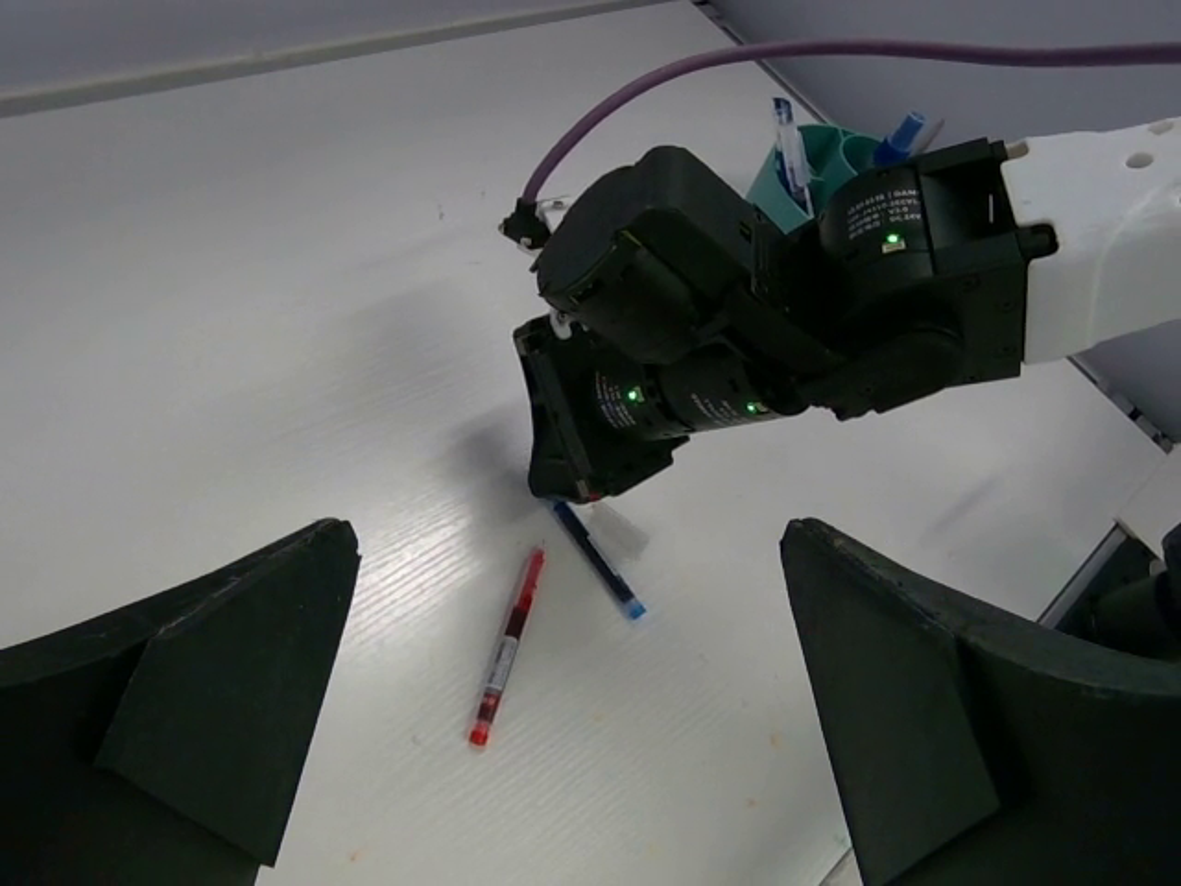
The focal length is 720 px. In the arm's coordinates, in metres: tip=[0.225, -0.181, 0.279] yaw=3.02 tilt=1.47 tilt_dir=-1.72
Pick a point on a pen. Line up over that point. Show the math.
Pen: pixel (602, 562)
Spot straight below the gripper: (452, 763)
Gap right in the image ≈ 0.079 m
Gap up in the image ≈ 0.117 m
Image right, in the arm's axes = (cos(yaw), sin(yaw)) = (cos(3.02), sin(3.02)) = (-0.993, 0.121)
Image up, in the arm's axes = (-sin(yaw), cos(yaw)) = (-0.121, -0.993)
Move = gap right * image right + gap up * image up = 0.079 * (-0.993, 0.121) + 0.117 * (-0.121, -0.993) = (-0.093, -0.107) m
Target = tip + move = (0.225, -0.181) + (-0.093, -0.107) = (0.132, -0.288) m
Distance to move = sqrt((-0.093)^2 + (-0.107)^2) = 0.142 m
Already lined up (within 0.02 m)? 0.142 >= 0.02, so no
